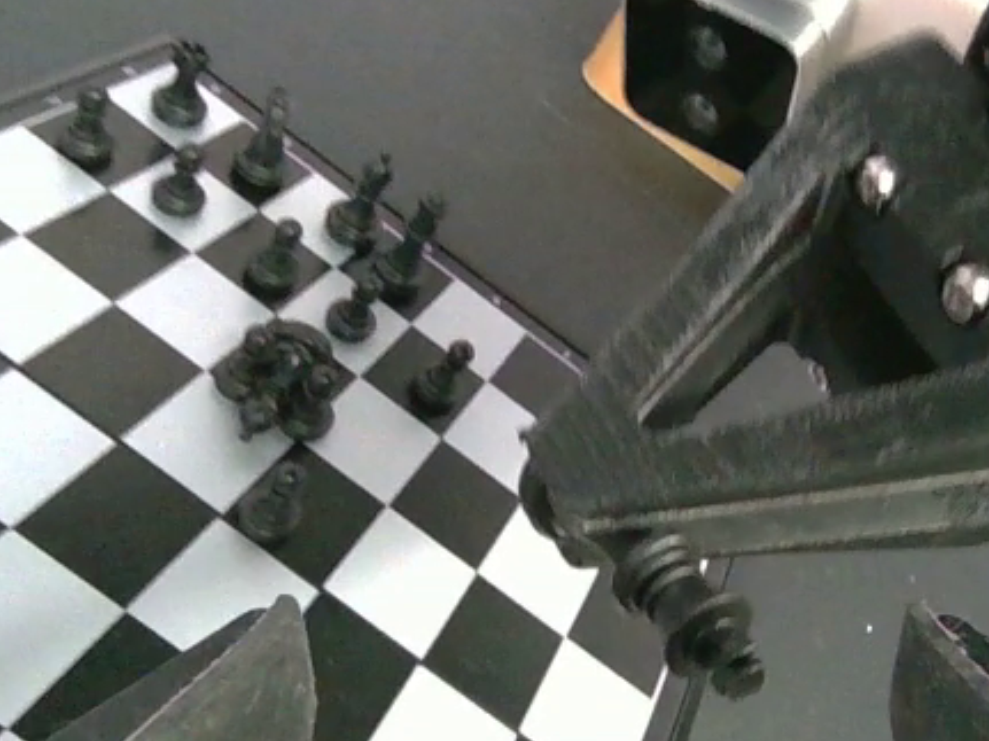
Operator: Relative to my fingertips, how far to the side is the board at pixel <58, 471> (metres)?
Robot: Left by 0.131 m
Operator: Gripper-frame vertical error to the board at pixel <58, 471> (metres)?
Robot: Down by 0.046 m
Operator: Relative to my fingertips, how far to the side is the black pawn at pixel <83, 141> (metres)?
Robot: Left by 0.159 m
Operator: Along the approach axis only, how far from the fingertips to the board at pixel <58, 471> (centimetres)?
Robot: Around 10.5 cm
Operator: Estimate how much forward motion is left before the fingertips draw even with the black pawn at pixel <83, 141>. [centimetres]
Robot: Around 19.6 cm
